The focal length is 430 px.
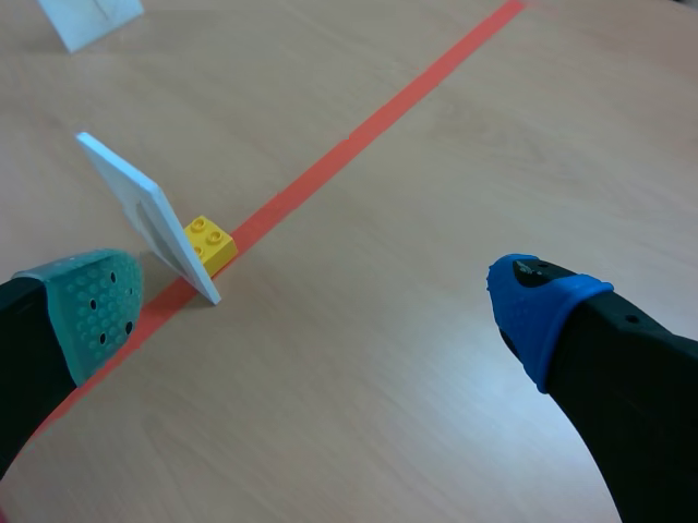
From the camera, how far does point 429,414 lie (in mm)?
254

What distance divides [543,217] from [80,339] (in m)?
0.312

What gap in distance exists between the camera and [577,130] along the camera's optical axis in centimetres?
36.8

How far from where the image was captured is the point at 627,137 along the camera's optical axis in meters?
0.362

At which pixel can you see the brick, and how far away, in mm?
(209,243), 289 mm

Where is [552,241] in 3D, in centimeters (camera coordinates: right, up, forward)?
(14.5, 1.3, 31.3)

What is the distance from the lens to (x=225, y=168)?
35.1cm

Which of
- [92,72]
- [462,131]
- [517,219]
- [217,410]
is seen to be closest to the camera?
[217,410]

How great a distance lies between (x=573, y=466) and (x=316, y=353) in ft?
0.533

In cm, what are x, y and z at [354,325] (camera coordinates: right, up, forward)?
(-0.1, -4.4, 28.3)

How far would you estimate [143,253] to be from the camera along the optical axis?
1.017 feet

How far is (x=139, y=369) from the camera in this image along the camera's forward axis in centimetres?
26.8

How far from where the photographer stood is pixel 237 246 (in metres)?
0.303

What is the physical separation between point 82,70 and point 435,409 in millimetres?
447

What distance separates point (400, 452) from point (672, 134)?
35.1 centimetres

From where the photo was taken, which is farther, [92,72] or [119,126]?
[92,72]

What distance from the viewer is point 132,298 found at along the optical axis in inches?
4.33

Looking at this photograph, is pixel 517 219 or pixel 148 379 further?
pixel 517 219
